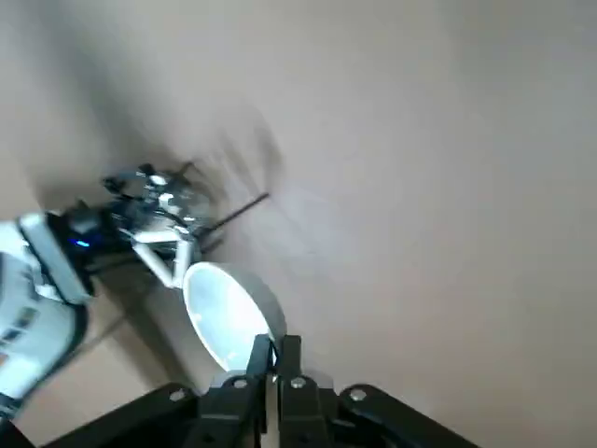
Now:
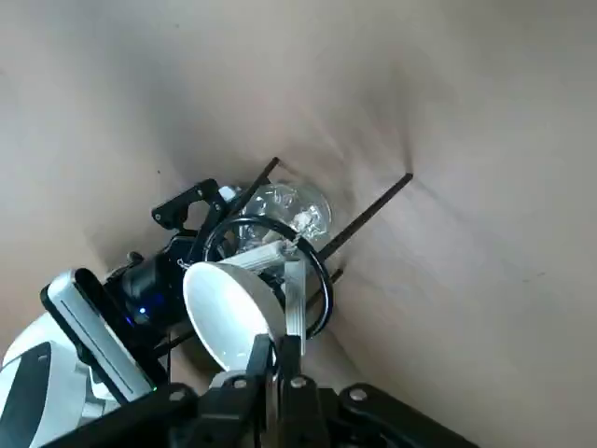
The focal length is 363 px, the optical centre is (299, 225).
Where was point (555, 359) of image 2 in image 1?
[316, 300]
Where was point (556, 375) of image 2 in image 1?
[316, 309]
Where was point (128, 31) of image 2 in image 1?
[77, 42]
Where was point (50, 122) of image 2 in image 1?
out of view
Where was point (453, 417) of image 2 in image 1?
hidden
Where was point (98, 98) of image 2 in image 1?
[45, 78]
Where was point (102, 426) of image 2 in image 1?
on the gripper
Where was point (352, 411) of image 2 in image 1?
on the gripper
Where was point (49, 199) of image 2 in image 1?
out of view
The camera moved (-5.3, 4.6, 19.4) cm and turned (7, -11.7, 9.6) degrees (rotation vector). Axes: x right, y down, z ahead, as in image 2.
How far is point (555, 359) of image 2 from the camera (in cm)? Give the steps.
Match in image 1: (316, 300)
Lens distortion: small
Corrected for the turn = (316, 300) rotated by (-7, 11.7, -9.6) degrees = (411, 341)
Disparity in x = 411 − 555 = -144 px
Pixels from centre = 411 − 299 = 112 px
Depth = (focal length × move right − pixels from centre × move ahead) / disparity = (363 × (-5.3) − 112 × 19.4) / (-144) = (-1923.9 − 2172.8) / (-144) = -4096.7 / (-144) = 28.4 cm
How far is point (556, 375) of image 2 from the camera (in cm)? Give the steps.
Match in image 1: (316, 309)
Lens distortion: small
Corrected for the turn = (316, 309) rotated by (-7, 11.7, -9.6) degrees = (413, 350)
Disparity in x = 413 − 556 = -143 px
Pixels from centre = 413 − 299 = 114 px
Depth = (focal length × move right − pixels from centre × move ahead) / disparity = (363 × (-5.3) − 114 × 19.4) / (-143) = (-1923.9 − 2211.6) / (-143) = -4135.5 / (-143) = 28.9 cm
